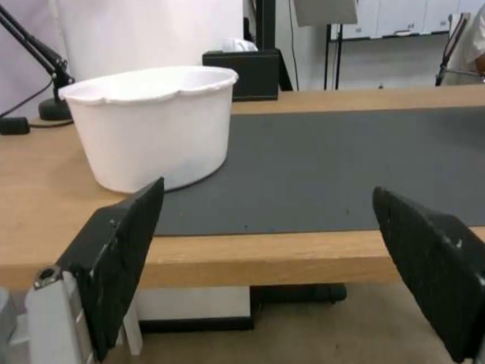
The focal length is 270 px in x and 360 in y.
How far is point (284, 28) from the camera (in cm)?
278.6
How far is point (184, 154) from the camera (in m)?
0.331
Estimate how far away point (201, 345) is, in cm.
113.7
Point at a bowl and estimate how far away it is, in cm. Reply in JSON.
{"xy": [148, 124], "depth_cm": 29.7}
